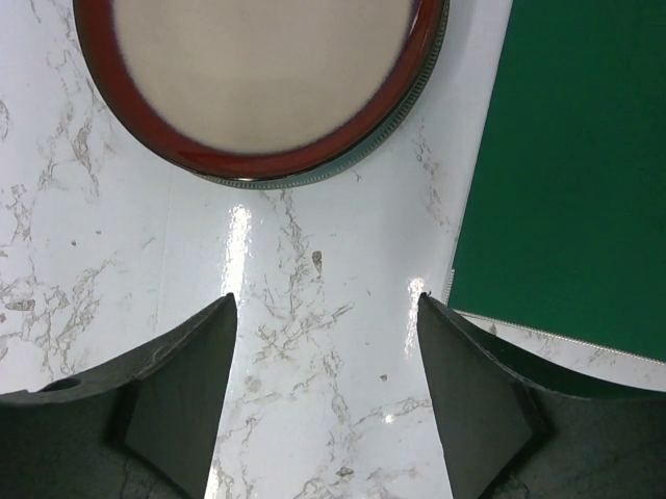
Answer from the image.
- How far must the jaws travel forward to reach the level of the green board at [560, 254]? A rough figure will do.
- 3 inches
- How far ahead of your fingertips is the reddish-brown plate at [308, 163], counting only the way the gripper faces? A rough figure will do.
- 4 inches
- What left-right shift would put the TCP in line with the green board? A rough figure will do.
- Right by 6 inches
